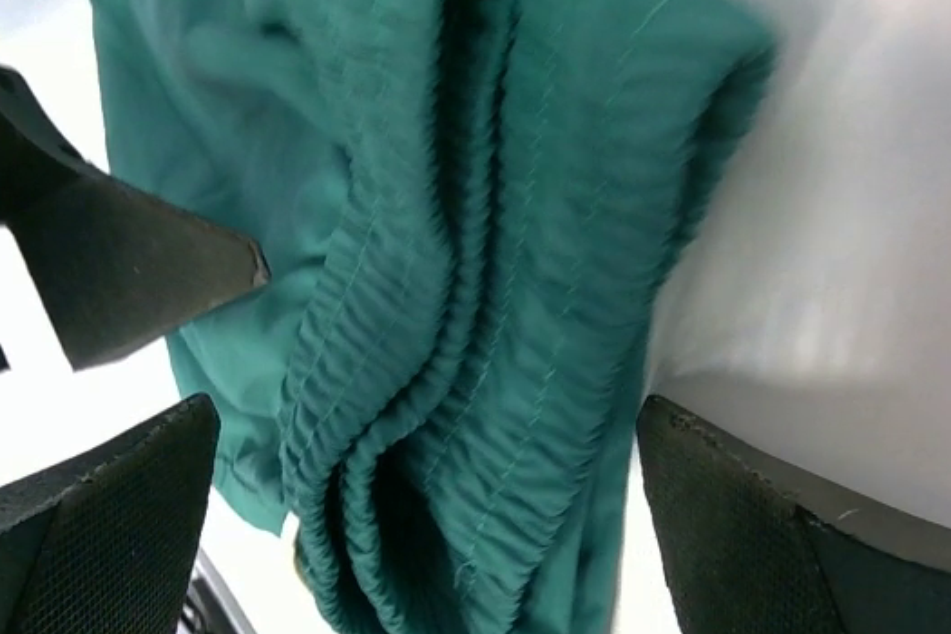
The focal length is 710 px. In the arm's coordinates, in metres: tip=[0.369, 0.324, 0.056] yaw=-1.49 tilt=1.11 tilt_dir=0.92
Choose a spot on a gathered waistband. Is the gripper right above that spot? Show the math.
Gathered waistband: at (509, 317)
Where the gripper would land: (506, 423)
Gap right in the image ≈ -0.001 m
Gap up in the image ≈ 0.024 m
Image right, in the arm's axes = (cos(yaw), sin(yaw)) = (cos(-1.49), sin(-1.49)) = (0.081, -0.997)
Image up, in the arm's axes = (-sin(yaw), cos(yaw)) = (0.997, 0.081)
Move = gap right × image right + gap up × image up = -0.001 × (0.081, -0.997) + 0.024 × (0.997, 0.081) = (0.024, 0.003) m
Target = tip + move = (0.369, 0.324) + (0.024, 0.003) = (0.393, 0.327) m
Distance to move = √(0.024² + 0.003²) = 0.024 m
Lined up (within 0.02 m)? 0.024 ≥ 0.02, so no
